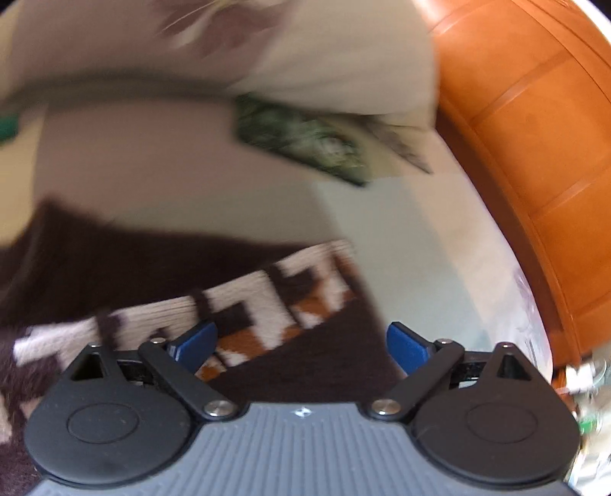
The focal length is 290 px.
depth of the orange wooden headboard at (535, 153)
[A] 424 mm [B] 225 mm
A
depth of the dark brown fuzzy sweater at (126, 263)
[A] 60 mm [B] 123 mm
B
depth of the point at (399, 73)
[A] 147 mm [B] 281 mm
B
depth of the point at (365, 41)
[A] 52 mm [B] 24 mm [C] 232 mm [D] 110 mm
C
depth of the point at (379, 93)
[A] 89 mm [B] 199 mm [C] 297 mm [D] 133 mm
C
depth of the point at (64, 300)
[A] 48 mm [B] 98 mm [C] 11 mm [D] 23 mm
B
